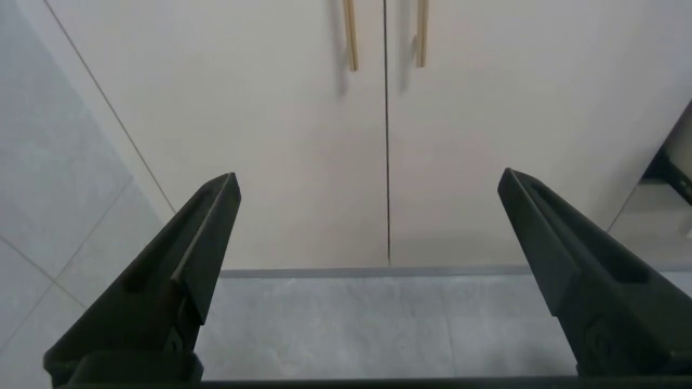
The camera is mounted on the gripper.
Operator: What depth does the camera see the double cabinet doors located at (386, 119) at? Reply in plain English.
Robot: The distance from the camera to the double cabinet doors located at (386, 119) is 48.9 cm.
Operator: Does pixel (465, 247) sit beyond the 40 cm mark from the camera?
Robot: Yes.
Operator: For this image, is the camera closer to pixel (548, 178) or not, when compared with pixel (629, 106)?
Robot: No.
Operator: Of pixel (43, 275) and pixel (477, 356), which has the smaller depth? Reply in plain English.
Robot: Depth-wise, of pixel (43, 275) and pixel (477, 356), the nearer is pixel (43, 275).
